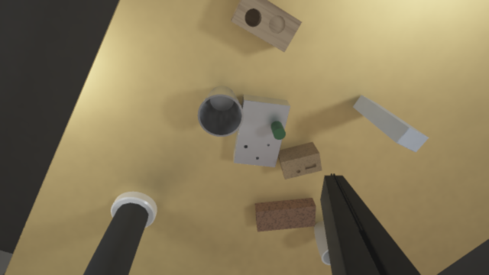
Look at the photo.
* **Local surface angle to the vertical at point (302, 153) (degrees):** 1°
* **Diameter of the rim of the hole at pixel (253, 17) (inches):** 1 inch
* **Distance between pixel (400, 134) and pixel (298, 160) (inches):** 7 inches
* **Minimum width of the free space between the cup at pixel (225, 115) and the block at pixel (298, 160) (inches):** 5 inches
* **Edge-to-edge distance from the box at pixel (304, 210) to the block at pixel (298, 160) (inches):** 3 inches
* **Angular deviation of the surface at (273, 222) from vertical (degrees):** 90°
